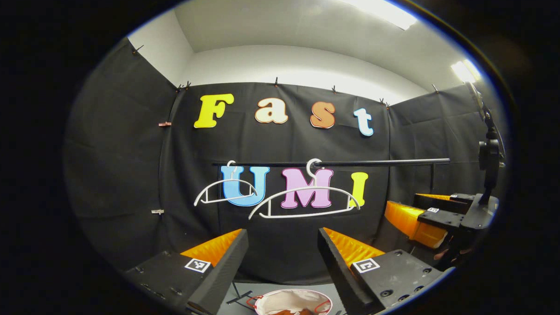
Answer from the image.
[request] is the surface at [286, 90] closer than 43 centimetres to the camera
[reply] No.
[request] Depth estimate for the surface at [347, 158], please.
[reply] 103.1 centimetres.
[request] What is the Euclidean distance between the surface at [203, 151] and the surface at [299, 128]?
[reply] 72.0 centimetres.
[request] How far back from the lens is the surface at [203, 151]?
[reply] 96.9 centimetres.
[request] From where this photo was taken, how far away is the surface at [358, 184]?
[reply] 100.3 centimetres.
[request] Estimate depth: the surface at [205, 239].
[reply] 87.9 centimetres.
